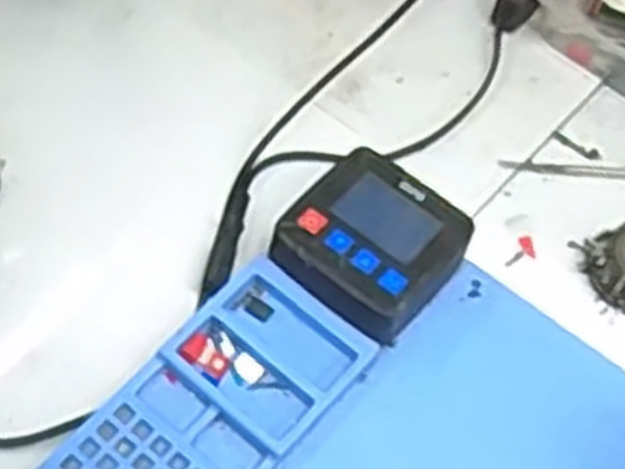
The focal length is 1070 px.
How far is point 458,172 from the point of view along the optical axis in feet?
1.782

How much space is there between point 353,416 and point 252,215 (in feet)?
0.373

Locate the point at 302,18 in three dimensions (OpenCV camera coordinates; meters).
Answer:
(-0.006, -0.117, 0.587)

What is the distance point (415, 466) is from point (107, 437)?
0.130 m

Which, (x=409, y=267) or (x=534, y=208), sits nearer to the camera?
(x=409, y=267)

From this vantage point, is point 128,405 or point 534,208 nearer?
point 128,405

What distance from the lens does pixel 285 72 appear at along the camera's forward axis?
576 millimetres

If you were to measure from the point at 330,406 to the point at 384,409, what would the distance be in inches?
0.93

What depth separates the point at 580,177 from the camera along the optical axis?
0.555m

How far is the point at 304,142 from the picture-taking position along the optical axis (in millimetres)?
532

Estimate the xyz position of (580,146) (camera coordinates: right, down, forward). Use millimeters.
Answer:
(134, -44, 565)

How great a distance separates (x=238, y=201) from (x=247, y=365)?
0.305ft

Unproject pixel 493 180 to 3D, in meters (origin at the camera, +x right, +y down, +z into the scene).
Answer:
(0.088, -0.027, 0.545)

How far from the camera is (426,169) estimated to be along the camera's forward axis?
0.540 meters

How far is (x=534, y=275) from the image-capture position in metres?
0.520

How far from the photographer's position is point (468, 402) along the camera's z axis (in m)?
0.472

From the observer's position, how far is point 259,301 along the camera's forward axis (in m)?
0.478

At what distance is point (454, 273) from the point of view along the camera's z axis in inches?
19.88

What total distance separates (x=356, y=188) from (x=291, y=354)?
8.1 centimetres

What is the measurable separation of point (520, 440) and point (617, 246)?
10.4 cm
